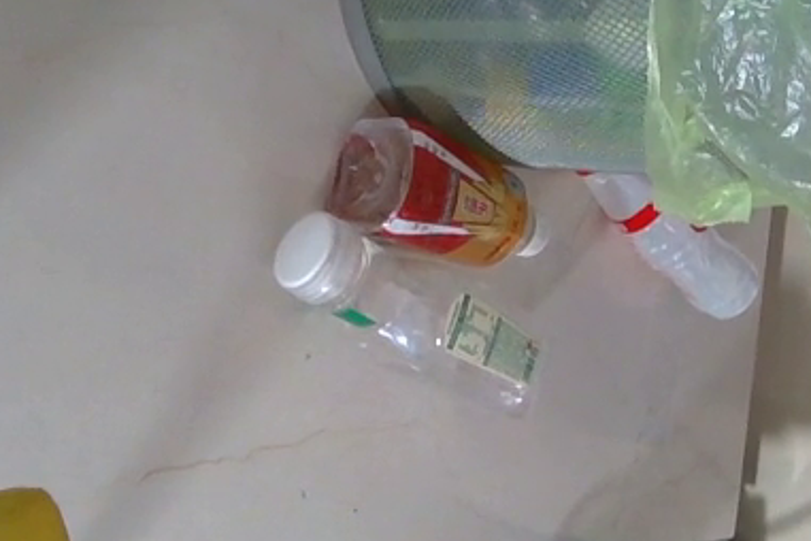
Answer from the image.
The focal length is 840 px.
**Question:** Would a small rightward step of the gripper, as seen by the wrist camera, shrink its side-to-side gap to the white cap near (324, 252)?
[1] no [2] yes
**Answer:** [1]

**Question:** If the white cap near (324, 252) were slid left in the camera's view with the gripper held still, would the two get closer?
[1] no [2] yes
**Answer:** [1]

